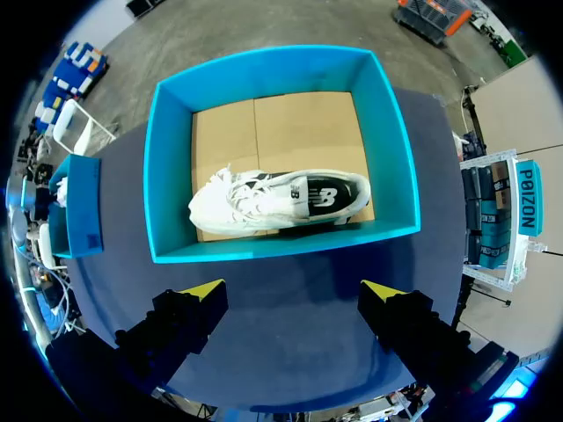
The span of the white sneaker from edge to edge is 7.6cm.
